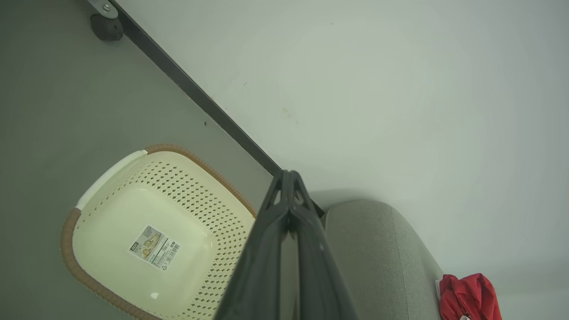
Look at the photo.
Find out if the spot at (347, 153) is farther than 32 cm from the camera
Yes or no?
yes
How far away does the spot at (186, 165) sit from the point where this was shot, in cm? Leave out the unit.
40.8
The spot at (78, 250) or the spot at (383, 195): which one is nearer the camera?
spot at (78, 250)
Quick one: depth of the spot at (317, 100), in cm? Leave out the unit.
55.7
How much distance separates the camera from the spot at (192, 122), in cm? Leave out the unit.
59.8
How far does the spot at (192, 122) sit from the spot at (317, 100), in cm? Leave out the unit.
34.5
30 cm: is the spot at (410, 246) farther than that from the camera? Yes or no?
yes
